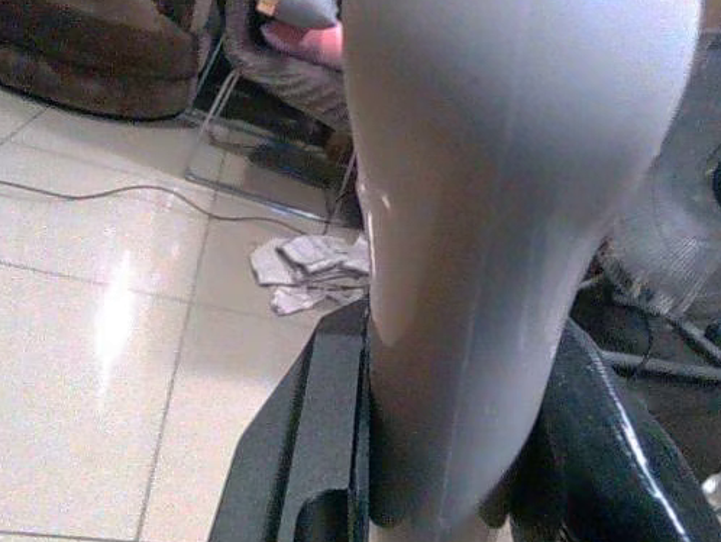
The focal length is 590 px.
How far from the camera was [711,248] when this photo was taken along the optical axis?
818mm

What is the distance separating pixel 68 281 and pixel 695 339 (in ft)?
3.704

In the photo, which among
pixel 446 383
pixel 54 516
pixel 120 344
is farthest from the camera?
pixel 120 344

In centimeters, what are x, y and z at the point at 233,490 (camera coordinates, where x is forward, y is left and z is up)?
(6.4, 1.4, -2.4)

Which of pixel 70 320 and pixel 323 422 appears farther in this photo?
pixel 70 320

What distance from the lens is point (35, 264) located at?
106.5cm

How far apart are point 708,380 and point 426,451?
102.7cm

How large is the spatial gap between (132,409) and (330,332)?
2.939ft

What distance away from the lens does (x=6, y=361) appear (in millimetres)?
876

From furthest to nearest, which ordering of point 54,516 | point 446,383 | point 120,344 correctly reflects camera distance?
point 120,344
point 54,516
point 446,383

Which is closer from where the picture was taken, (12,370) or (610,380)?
(610,380)

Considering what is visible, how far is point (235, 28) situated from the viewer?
1389mm

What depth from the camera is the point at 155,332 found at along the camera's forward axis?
102.6cm

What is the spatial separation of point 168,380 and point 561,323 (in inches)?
37.85

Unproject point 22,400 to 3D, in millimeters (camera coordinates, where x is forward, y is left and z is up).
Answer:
(834, 471, -181)

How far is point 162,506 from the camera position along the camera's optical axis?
0.780 m

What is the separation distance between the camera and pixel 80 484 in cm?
76.6

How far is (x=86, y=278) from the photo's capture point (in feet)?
3.550

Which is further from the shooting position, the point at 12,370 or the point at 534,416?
the point at 12,370

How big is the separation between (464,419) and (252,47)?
1.505 metres

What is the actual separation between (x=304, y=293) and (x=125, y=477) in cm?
55.6

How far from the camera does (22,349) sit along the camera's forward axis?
2.955 ft

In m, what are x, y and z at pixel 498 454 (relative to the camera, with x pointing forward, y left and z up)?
(0.065, -0.015, -0.020)
